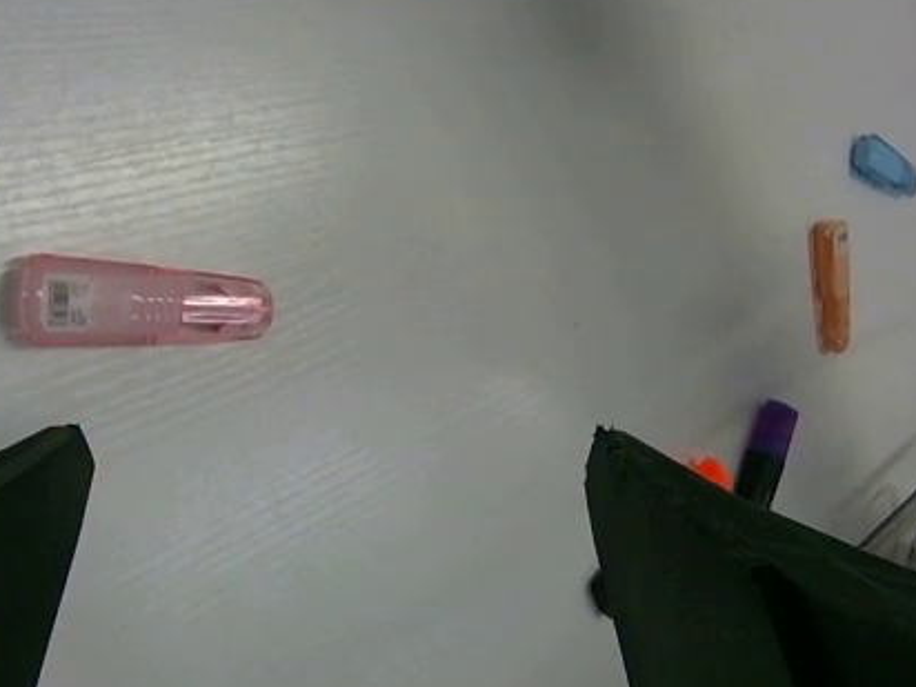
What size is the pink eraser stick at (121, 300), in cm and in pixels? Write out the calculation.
True span ≈ 8.5 cm
Endpoints: (5, 300), (272, 300)
Apparent span = 272 - 5 = 267 px
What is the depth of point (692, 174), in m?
0.460
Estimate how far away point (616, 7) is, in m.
0.414
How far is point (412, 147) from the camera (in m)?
0.342
